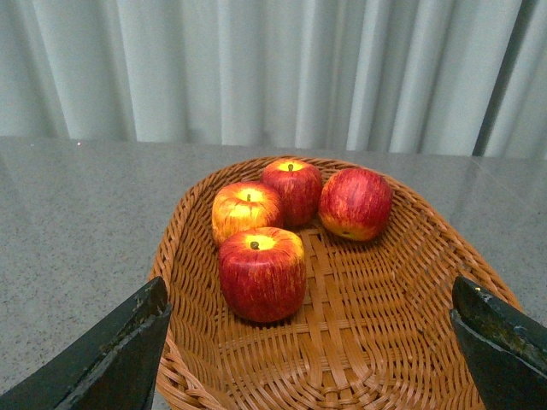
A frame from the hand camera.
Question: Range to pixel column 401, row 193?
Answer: 35.3cm

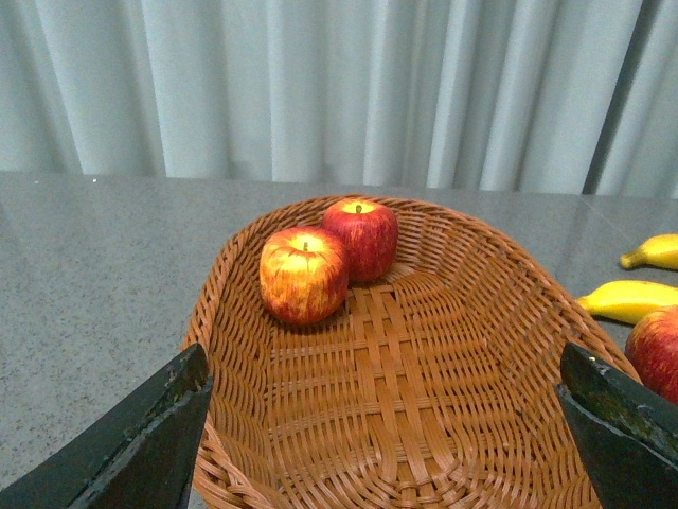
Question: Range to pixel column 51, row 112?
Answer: 65.2cm

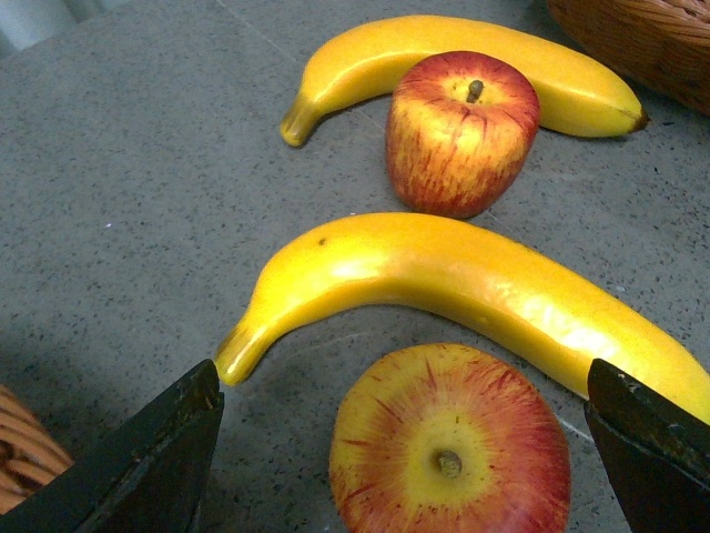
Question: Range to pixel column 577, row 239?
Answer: 22.0cm

